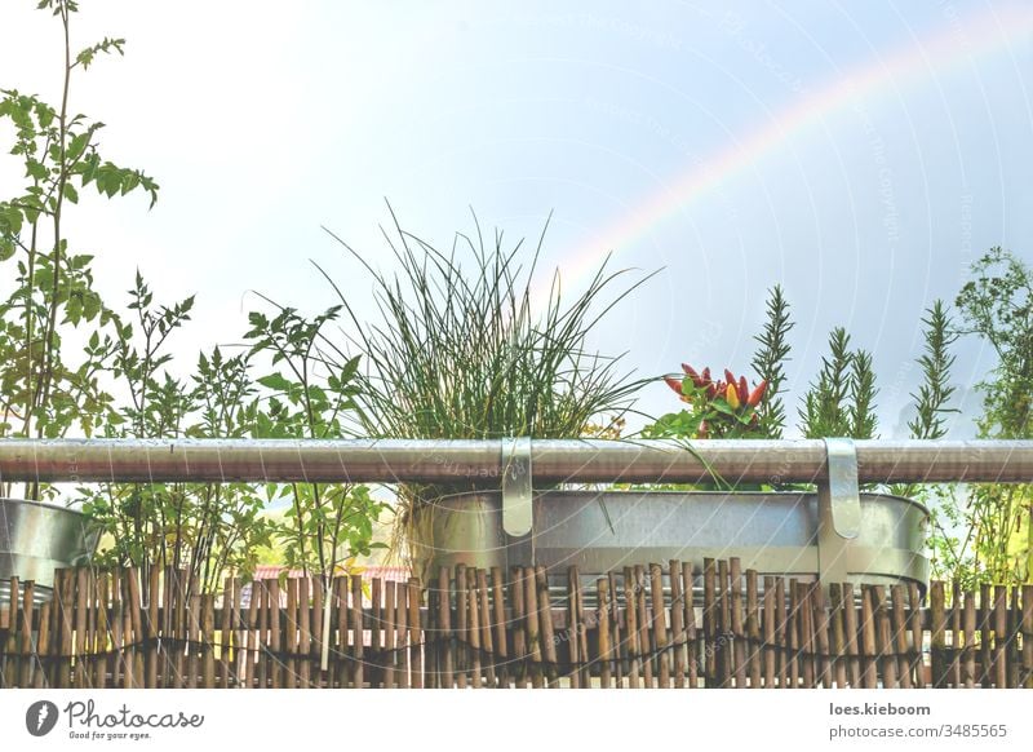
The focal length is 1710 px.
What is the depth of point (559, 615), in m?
1.77
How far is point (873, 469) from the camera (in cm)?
181.4
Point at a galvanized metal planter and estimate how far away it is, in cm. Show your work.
Pixel: (674, 534)
Endpoints: (415, 530), (922, 538)
Size in the image = √((922 − 415)² + (538 − 530)²) = 507 px
True size ≈ 53.0 cm
Distance = focal length × true size / size in the image = 1710 × 53.0 / 507 = 178.8 cm
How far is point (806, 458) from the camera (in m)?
1.80
